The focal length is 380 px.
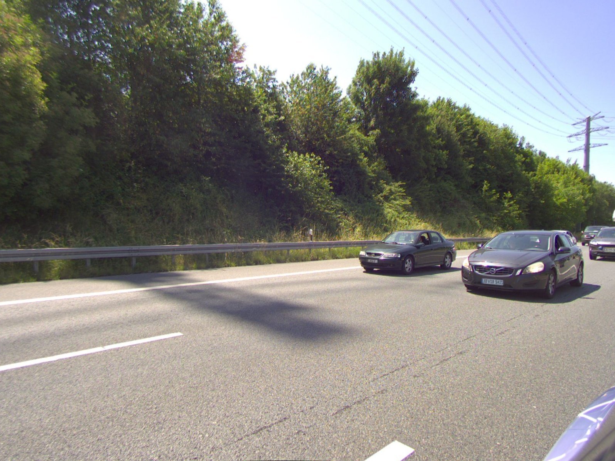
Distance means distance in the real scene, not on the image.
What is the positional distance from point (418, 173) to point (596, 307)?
32.8 metres

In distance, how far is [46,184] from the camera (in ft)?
43.6

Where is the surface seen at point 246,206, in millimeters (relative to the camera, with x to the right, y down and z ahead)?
(-3514, -1351, 21832)

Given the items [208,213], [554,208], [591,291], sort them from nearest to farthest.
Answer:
[591,291]
[208,213]
[554,208]

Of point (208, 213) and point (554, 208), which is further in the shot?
point (554, 208)

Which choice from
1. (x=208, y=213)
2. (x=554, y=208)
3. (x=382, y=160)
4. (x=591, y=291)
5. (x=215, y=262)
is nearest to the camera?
(x=591, y=291)

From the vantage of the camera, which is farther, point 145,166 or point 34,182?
point 145,166

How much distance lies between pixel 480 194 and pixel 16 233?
156 ft

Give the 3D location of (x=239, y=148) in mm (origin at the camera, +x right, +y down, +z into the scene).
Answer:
(-4268, -4919, 23567)

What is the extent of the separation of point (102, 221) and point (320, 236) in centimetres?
1122

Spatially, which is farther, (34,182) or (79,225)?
(79,225)

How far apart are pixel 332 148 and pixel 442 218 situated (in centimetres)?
1497

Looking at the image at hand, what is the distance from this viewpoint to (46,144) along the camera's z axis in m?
13.6

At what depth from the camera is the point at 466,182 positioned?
4576 cm

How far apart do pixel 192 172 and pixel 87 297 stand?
14.5m

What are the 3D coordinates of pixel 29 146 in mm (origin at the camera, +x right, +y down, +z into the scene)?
(-9222, -2679, 12078)

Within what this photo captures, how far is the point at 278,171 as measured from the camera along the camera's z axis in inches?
903

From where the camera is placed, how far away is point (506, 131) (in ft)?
166

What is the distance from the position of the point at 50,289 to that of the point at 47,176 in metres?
6.42

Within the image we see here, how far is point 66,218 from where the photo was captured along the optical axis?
47.9 feet

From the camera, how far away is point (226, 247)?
46.8 ft

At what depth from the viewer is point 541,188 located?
5389 centimetres

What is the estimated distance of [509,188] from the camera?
54.3m
